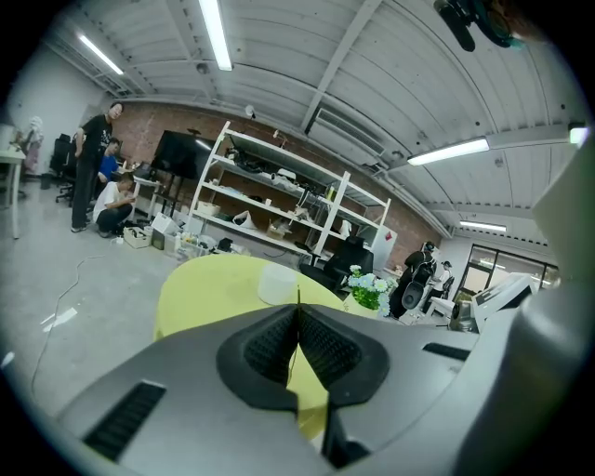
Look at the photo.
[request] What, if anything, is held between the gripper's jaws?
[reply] Nothing that can be seen.
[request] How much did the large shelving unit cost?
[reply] The photo can't tell us what the shelving unit cost.
[request] From the camera, how far is the spot seen at column 276, row 283?
[reply] about 0.37 meters
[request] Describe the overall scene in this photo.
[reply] A wide fisheye view shows a workshop-like room with a brick wall, a pale floor and bright strip lights on the ceiling. A gripper points toward a yellow round-edged table with a white object and a bunch of pale flowers near it, and white shelves full of assorted items stand behind. Several people are on the left and right sides of the room.
